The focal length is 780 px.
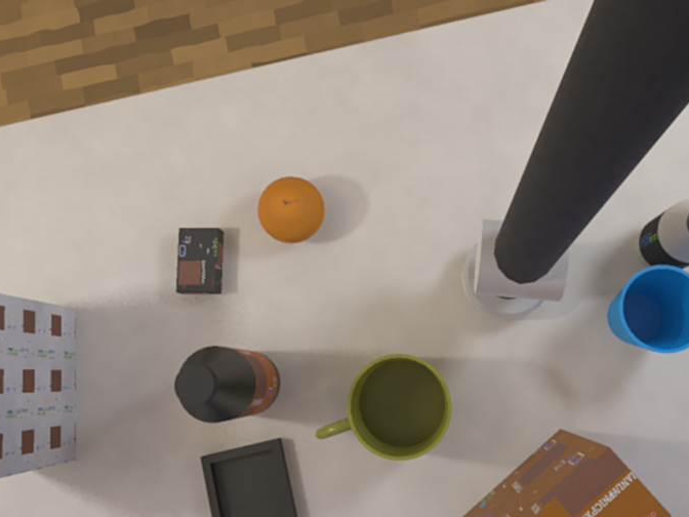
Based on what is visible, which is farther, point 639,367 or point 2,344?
point 639,367

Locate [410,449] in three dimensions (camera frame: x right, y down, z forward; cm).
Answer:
(6.0, 17.2, 70.1)

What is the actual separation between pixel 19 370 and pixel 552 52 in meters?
0.584

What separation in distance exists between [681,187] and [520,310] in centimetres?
20.6

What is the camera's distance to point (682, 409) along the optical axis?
2.363 ft

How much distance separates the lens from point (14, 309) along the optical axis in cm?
67.3

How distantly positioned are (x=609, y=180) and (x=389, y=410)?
435mm

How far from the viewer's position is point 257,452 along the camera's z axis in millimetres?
750

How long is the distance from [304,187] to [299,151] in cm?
7.3

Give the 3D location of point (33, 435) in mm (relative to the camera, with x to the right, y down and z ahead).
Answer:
(-271, 154, 690)

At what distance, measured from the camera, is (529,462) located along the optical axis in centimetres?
70.4

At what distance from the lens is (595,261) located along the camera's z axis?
0.749 m

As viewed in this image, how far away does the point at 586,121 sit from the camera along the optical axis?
1.000ft

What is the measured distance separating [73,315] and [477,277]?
0.411m

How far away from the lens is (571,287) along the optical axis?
0.747 m

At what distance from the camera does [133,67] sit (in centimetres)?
170.4

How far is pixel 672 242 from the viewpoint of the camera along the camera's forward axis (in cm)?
65.3

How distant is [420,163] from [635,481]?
1.225 feet

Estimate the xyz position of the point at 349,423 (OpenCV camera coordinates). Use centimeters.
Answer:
(0.4, 14.1, 66.8)

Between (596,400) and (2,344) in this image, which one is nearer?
(2,344)
